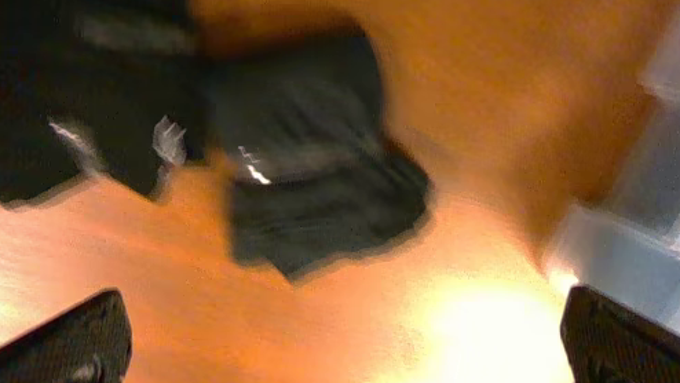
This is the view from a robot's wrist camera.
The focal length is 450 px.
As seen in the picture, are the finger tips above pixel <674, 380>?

Yes.

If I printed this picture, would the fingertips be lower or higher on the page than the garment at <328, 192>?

In the picture, the fingertips appear lower than the garment at <328, 192>.

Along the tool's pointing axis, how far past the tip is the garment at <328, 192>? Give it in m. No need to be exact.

Estimated 0.18 m.

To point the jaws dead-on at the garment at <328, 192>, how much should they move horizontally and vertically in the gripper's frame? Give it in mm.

Shift 14 mm left and 77 mm down.

